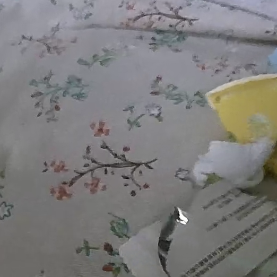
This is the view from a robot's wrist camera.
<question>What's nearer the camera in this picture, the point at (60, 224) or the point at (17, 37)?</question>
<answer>the point at (60, 224)</answer>
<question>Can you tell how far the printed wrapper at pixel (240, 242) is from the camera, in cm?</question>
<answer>13.2 cm</answer>
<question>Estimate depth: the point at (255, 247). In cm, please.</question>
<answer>13.0 cm</answer>
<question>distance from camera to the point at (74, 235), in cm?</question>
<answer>14.4 cm</answer>
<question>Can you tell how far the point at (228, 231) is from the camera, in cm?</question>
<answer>13.5 cm</answer>
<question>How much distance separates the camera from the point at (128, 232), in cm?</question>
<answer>14.7 cm</answer>
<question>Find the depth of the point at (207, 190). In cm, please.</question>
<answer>15.2 cm</answer>
